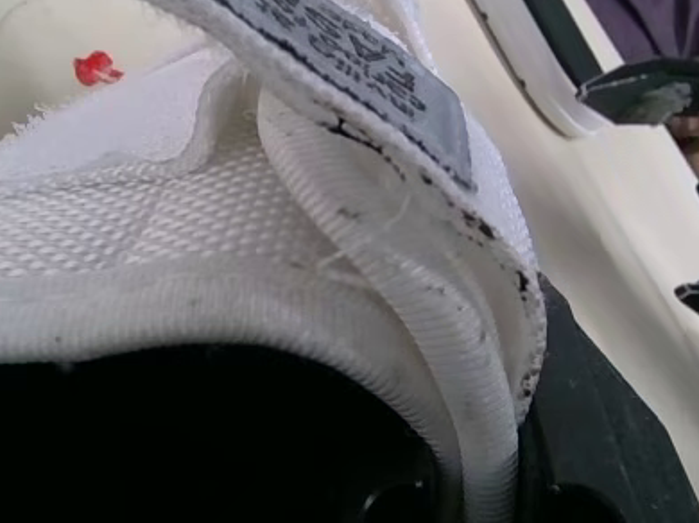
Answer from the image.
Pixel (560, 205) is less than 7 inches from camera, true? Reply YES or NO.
NO
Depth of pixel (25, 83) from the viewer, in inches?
6.4 inches from the camera.
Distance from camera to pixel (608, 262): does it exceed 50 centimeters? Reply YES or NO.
NO
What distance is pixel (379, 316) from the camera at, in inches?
2.3 inches or so.
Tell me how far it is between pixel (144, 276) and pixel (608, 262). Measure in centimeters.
That's roughly 34.3 centimeters.
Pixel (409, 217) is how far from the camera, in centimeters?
5.7 centimeters, roughly.
